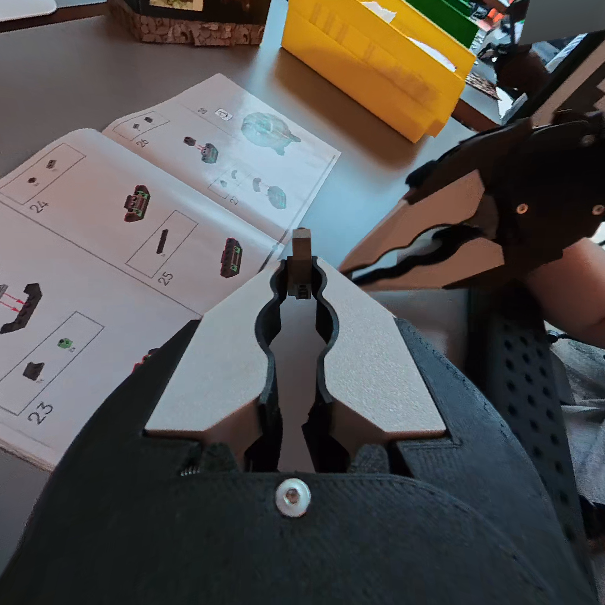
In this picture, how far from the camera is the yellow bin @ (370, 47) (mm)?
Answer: about 403 mm
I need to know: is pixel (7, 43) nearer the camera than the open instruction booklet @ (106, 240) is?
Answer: no
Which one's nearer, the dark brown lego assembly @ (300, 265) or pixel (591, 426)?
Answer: the dark brown lego assembly @ (300, 265)
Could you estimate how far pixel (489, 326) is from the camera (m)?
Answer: about 0.289 m
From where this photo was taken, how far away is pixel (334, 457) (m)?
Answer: about 0.194 m
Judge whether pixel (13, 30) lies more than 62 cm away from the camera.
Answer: no
